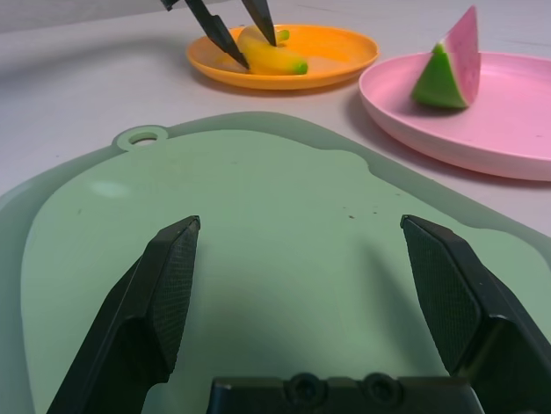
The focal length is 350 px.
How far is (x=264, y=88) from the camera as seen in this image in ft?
0.968

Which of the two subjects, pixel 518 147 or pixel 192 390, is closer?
pixel 192 390

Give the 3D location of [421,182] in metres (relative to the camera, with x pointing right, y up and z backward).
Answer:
(0.081, 0.014, -0.193)

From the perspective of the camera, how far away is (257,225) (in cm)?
17.0

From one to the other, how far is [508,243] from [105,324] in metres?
0.165

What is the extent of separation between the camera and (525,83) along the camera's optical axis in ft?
0.967

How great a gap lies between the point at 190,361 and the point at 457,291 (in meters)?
0.089

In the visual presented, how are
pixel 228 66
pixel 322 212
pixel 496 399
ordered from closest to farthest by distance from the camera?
1. pixel 496 399
2. pixel 322 212
3. pixel 228 66

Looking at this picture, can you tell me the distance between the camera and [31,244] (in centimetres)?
15.5

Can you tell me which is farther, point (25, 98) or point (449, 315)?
point (25, 98)

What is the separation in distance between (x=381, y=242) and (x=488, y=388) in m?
0.087

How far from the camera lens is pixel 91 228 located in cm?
16.5

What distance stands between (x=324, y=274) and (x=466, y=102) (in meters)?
0.185

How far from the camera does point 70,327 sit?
4.91 inches

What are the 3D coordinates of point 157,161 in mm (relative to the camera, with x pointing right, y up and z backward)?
(-72, 28, -210)

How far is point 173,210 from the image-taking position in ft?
0.581

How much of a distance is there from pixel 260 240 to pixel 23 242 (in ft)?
0.360

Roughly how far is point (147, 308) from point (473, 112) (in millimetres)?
271

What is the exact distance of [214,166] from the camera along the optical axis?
0.679 ft

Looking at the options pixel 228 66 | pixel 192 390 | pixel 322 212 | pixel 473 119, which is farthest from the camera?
pixel 228 66

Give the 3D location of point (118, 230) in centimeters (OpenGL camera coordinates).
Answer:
(-7.5, -1.1, -16.5)

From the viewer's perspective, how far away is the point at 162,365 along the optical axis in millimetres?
85

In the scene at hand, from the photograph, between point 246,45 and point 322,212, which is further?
point 246,45
